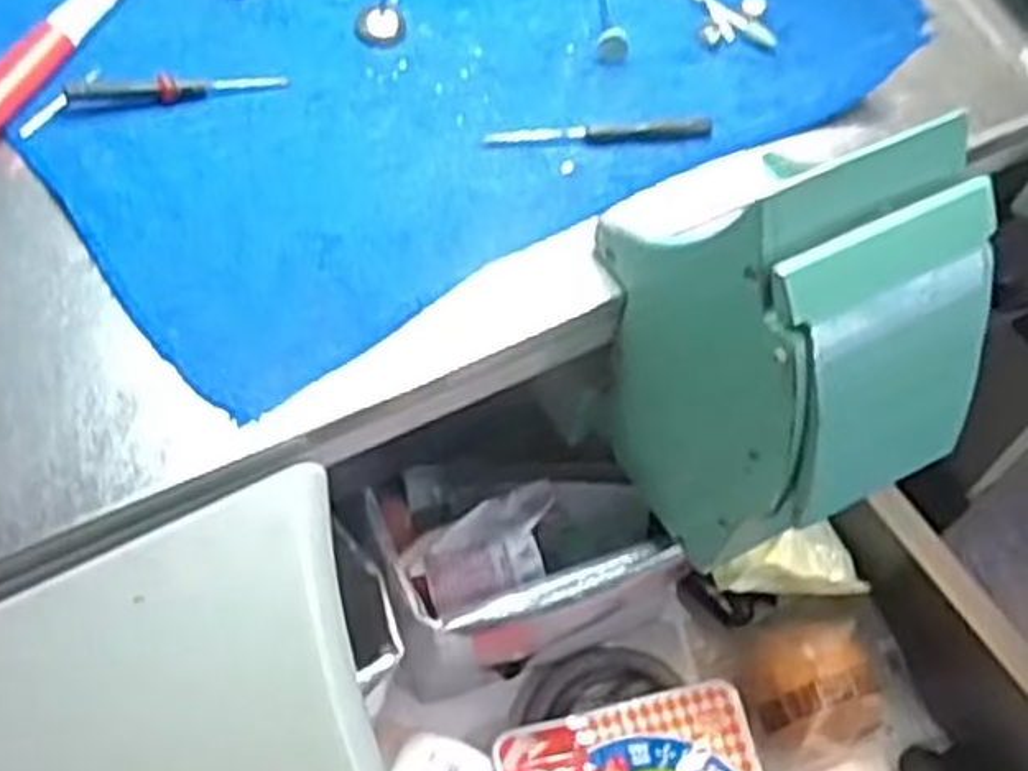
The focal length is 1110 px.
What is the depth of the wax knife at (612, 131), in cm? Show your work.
Opposite edges: (485, 141), (712, 128)
Physical span across the line of sight ~ 8.1 cm
Apparent span = sqrt((712 - 485)**2 + (141 - 128)**2) = 227 px
Depth = focal length * physical span / apparent span = 1110 * 8.1 / 227 = 39.6 cm
